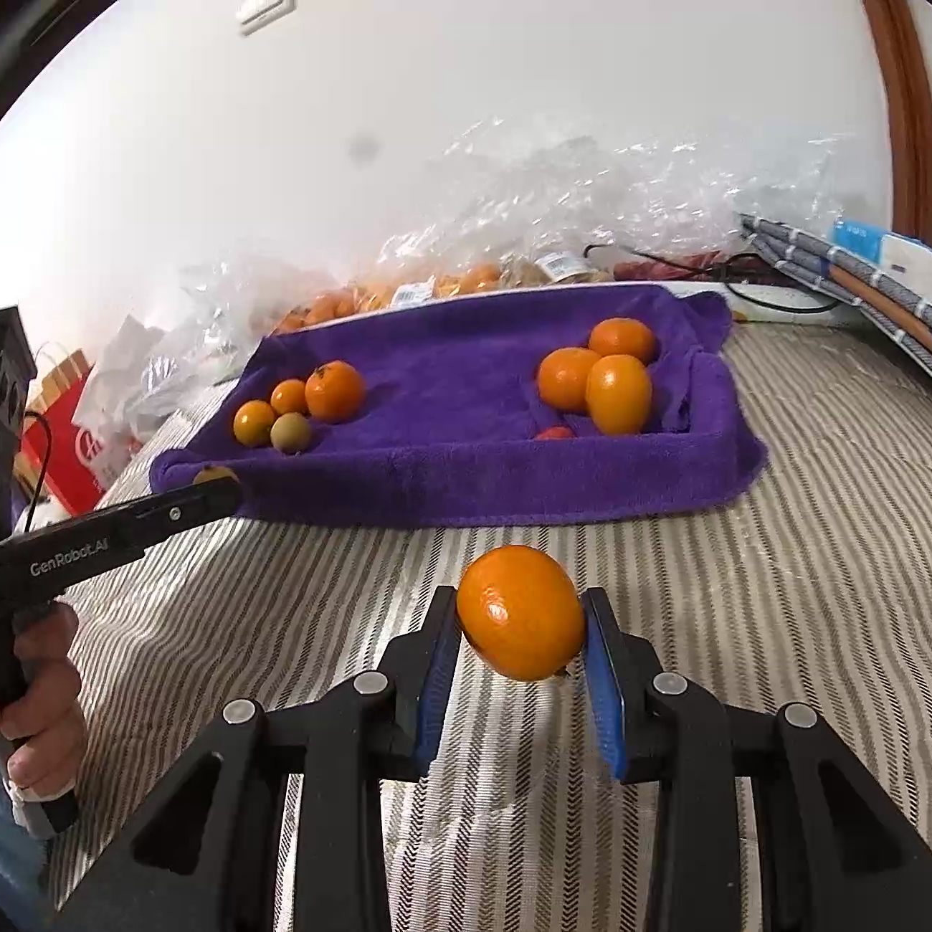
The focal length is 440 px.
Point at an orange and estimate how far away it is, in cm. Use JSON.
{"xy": [517, 603], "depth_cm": 10.0}
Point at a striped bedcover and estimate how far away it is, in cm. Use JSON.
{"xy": [891, 581], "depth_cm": 13.2}
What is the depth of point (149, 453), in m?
0.348
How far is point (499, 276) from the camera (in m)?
0.407
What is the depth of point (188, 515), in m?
0.150
